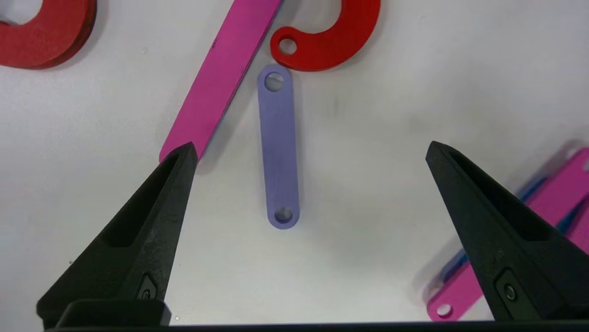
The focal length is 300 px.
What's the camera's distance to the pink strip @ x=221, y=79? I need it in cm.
The pink strip @ x=221, y=79 sits about 15.0 cm away.
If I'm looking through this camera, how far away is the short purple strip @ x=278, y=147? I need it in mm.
161 mm, roughly.
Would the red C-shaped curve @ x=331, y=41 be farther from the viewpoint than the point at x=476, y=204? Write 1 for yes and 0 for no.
1
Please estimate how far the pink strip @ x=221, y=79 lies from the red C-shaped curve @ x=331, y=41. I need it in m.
~0.059 m
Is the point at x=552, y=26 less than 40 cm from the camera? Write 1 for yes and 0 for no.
1
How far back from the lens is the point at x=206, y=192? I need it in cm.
It's about 16.8 cm away.
